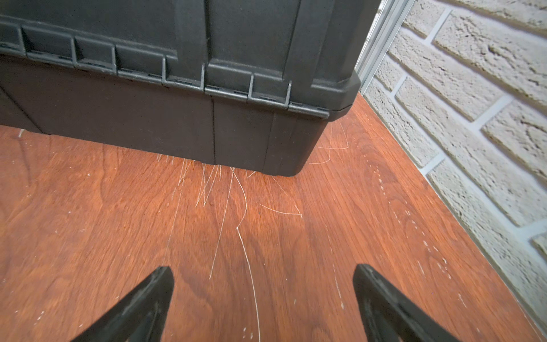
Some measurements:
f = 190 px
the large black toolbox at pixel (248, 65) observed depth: 13 cm
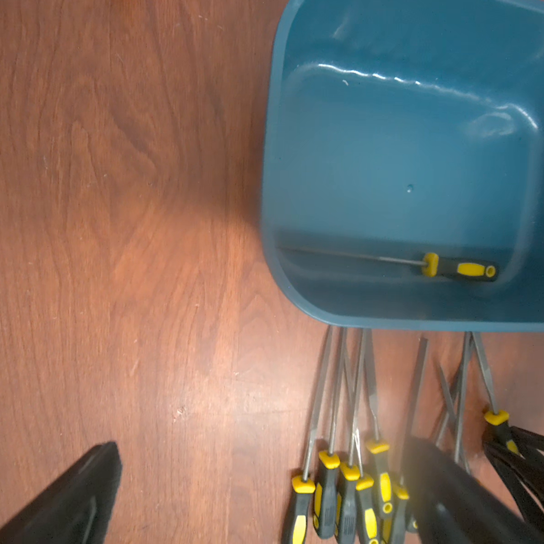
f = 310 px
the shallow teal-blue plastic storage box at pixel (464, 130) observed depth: 23 cm
